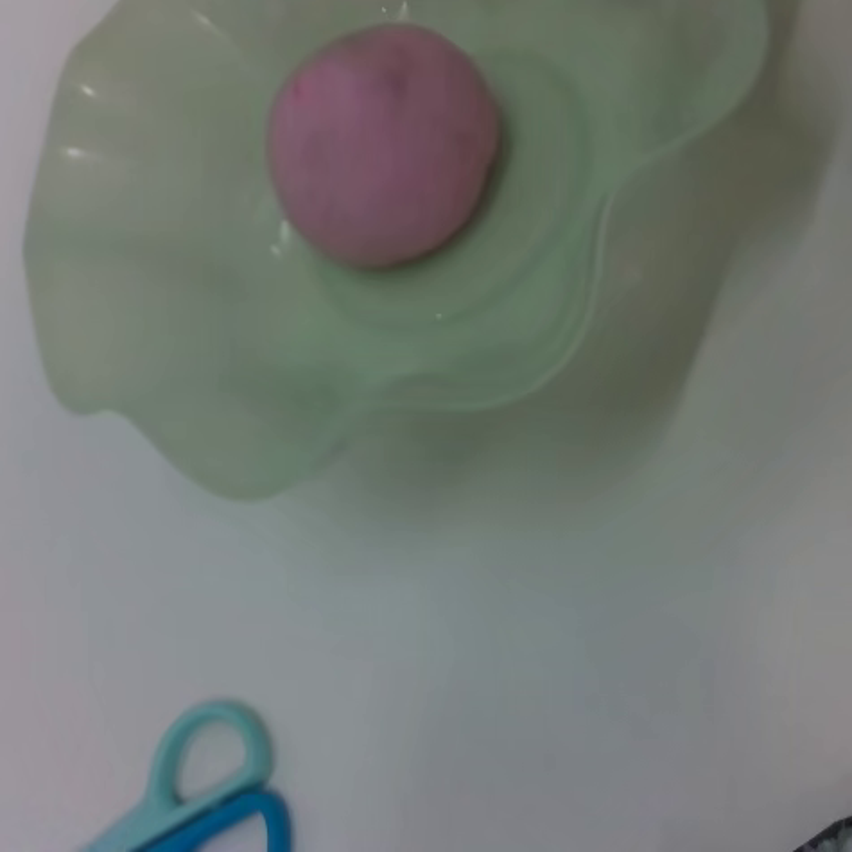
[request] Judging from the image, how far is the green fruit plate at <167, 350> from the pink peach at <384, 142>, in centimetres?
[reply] 8.3 cm
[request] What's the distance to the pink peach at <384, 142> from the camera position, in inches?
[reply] 10.8 in
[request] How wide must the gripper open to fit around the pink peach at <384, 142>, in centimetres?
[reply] 6.4 cm
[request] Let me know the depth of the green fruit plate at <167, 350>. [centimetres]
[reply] 29.8 cm
